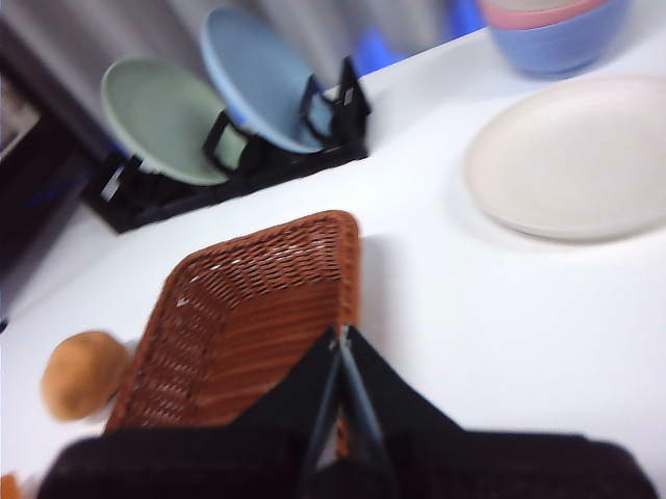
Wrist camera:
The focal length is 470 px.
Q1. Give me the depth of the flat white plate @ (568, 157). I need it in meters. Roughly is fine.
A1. around 0.43 meters

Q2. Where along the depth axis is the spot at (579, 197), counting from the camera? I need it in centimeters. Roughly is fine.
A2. around 39 centimeters

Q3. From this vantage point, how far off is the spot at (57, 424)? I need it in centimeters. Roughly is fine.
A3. around 46 centimeters

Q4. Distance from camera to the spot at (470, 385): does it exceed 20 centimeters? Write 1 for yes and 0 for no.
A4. 1

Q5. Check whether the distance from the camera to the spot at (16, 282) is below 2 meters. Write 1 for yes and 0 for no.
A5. 1

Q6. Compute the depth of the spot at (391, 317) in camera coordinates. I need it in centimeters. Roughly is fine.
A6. around 39 centimeters

